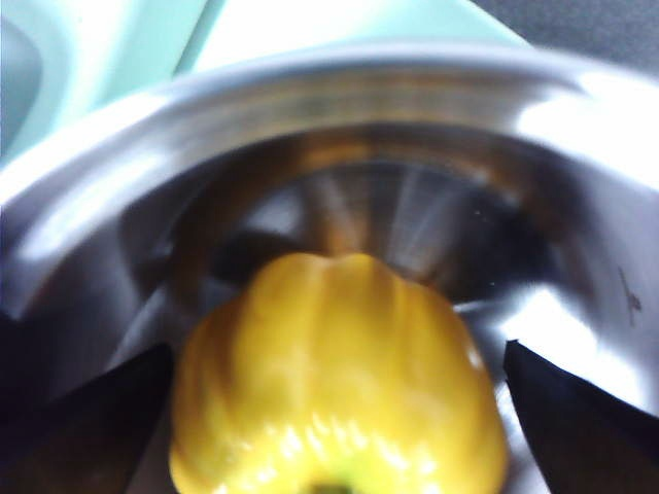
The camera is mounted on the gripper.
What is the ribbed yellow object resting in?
A shiny metal bowl.
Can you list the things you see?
I see a ribbed yellow pumpkin-like object, a shiny metal bowl, something pale green behind it, and dark gripper fingers at the sides.
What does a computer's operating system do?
It manages the computer's hardware and lets other programs run on it.
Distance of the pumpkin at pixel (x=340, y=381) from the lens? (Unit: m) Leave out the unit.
0.095
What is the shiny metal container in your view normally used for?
A metal bowl like this is normally used for holding or mixing food.
